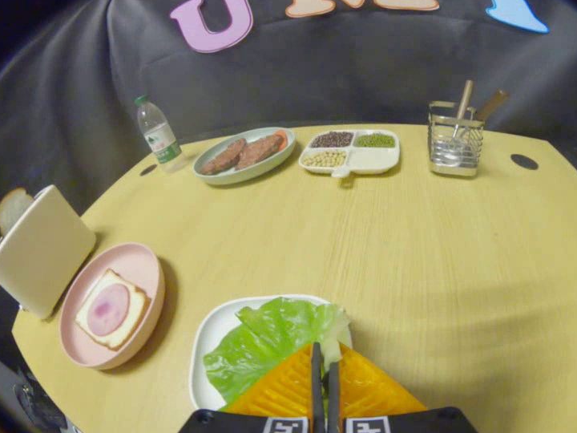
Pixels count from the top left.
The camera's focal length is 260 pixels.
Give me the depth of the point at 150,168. 693 mm
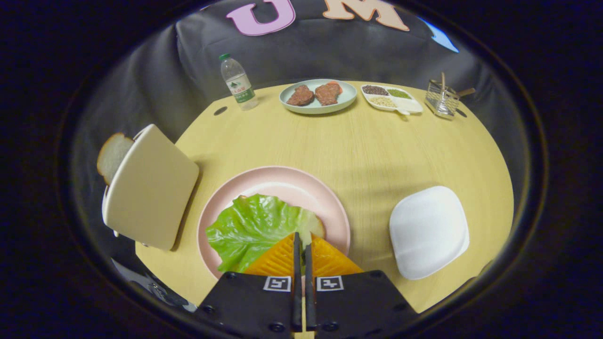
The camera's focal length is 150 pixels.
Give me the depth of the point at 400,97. 329 mm
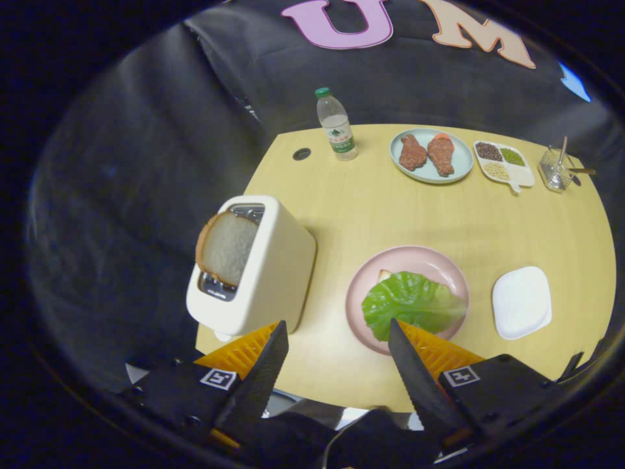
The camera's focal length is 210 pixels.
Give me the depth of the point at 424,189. 411 mm
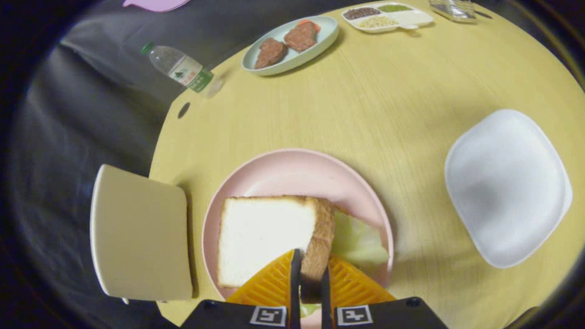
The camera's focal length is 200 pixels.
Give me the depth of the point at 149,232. 202 mm
